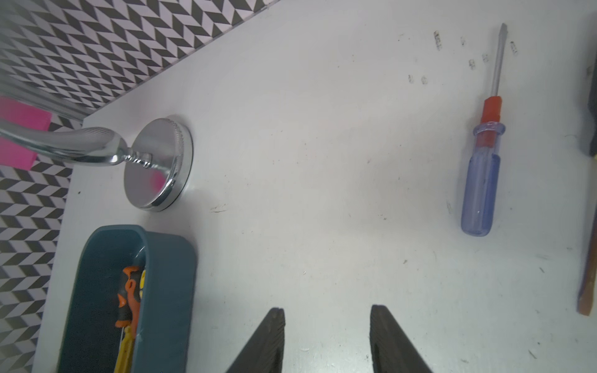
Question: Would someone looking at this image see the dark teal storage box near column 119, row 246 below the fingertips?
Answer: no

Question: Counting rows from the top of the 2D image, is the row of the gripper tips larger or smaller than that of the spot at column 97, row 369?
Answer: smaller

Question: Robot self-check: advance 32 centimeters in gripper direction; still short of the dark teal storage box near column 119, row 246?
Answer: no

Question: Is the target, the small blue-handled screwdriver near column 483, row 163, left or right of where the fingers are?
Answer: right

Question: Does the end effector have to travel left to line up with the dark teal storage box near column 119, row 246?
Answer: yes

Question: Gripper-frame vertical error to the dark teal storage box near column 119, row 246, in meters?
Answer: 0.123 down

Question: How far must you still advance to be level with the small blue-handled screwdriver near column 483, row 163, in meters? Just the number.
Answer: 0.092

